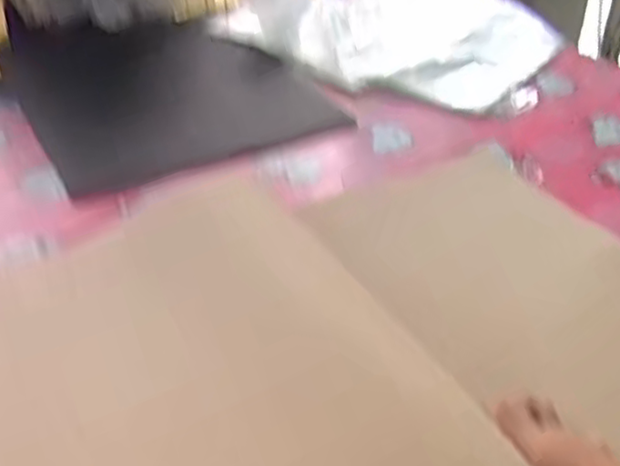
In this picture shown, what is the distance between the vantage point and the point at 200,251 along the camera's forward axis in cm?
64.6

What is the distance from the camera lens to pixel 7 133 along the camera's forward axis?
927mm

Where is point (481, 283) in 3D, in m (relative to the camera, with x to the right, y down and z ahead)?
(0.154, 0.045, 0.621)

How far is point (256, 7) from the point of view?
1.173 m

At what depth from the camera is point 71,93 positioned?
4.008 ft

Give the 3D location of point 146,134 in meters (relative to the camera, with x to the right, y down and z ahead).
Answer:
(-0.265, -0.160, 1.136)

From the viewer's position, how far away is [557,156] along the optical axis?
87.8 centimetres

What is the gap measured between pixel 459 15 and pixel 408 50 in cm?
14.7

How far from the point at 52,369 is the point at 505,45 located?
3.069 ft

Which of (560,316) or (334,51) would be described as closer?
(560,316)

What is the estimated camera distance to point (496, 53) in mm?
1166

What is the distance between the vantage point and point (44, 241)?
737 millimetres

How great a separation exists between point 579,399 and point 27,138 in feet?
2.408

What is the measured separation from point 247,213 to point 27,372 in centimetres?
24.5

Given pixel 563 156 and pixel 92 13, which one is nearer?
pixel 563 156

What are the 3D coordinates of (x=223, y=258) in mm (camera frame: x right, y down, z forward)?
(-78, 23, 635)

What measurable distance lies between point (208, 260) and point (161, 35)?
779 millimetres

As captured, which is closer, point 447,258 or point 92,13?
point 447,258

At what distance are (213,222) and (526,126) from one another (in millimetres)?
487

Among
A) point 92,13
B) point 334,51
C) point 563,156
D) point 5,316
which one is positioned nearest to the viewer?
point 5,316

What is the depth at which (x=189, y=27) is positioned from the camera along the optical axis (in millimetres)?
1279

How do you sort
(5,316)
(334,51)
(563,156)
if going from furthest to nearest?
(334,51)
(563,156)
(5,316)

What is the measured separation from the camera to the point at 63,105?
3.958 ft
